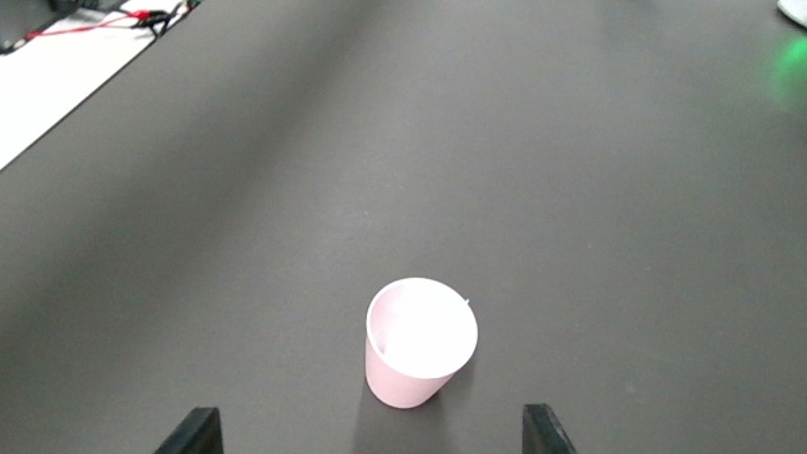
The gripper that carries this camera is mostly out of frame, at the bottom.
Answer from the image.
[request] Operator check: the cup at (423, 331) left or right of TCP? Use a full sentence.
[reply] Horizontally, the cup at (423, 331) is offset from the gripper to the right.
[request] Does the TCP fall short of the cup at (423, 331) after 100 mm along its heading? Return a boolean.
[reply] True
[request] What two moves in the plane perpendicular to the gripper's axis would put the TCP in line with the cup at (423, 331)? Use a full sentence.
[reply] The gripper should go 21 mm to the right and 25 mm down.
